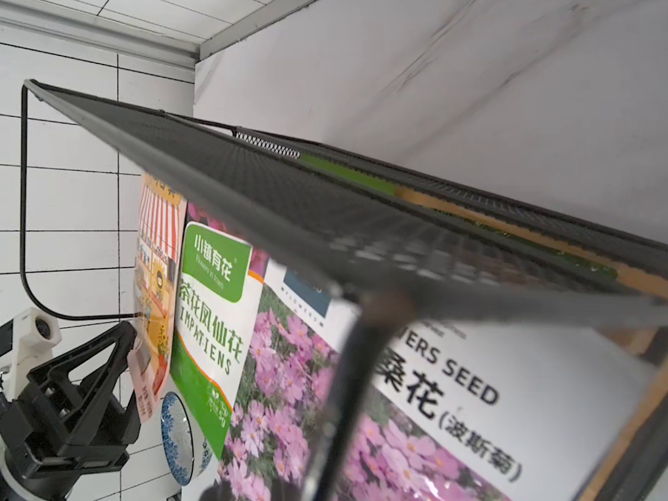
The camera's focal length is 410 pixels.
### How much farther from the viewer is the point at x=456, y=58 than the point at x=661, y=31?
74mm.

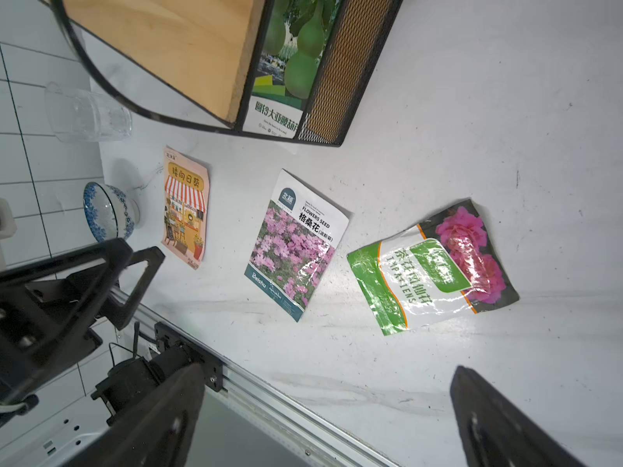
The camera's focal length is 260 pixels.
### How much farther from the viewer is the point at x=319, y=166 than the point at x=615, y=16?
146mm.

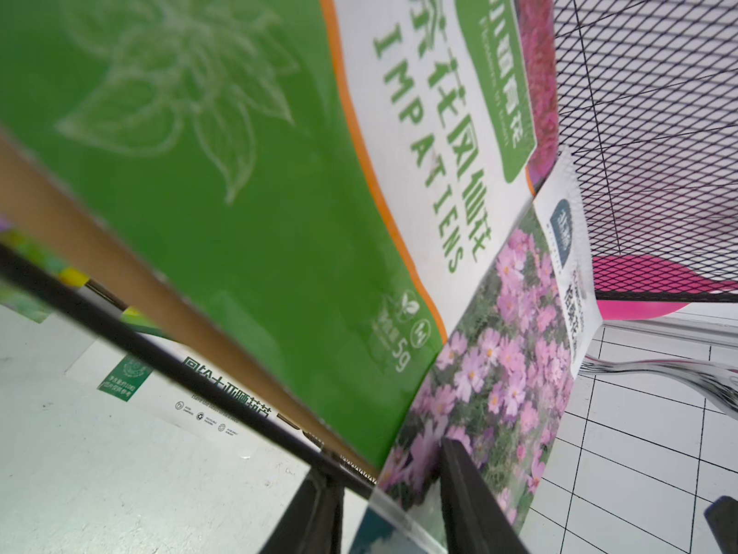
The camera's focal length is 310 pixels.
### How much farther from the viewer is the point at x=531, y=273 than the point at x=468, y=235?
34mm.

